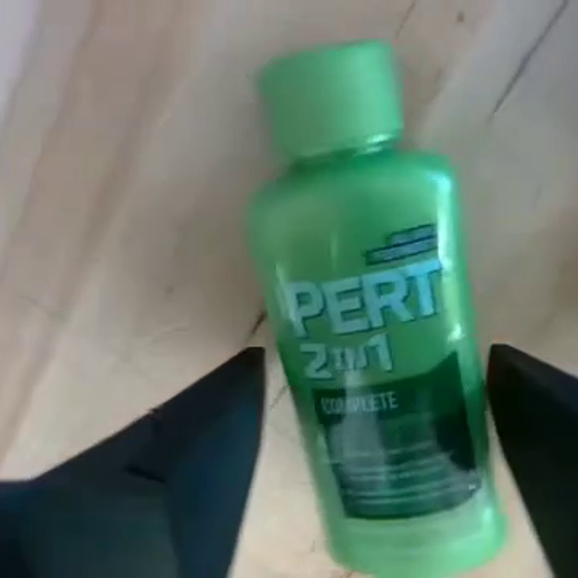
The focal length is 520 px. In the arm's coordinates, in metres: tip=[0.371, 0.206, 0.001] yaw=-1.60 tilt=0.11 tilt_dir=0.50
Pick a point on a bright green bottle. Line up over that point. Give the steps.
Bright green bottle: pixel (371, 305)
Spot straight below the gripper: (392, 379)
Gap right in the image ≈ -0.005 m
Gap up in the image ≈ 0.022 m
Image right, in the arm's axes = (cos(yaw), sin(yaw)) = (cos(-1.60), sin(-1.60)) = (-0.029, -1.000)
Image up, in the arm's axes = (-sin(yaw), cos(yaw)) = (1.000, -0.029)
Move = gap right × image right + gap up × image up = -0.005 × (-0.029, -1.000) + 0.022 × (1.000, -0.029) = (0.022, 0.004) m
Target = tip + move = (0.371, 0.206) + (0.022, 0.004) = (0.393, 0.210) m
Distance to move = √(0.022² + 0.004²) = 0.022 m
Lined up before moving (within 0.02 m)? 0.022 ≥ 0.02, so no
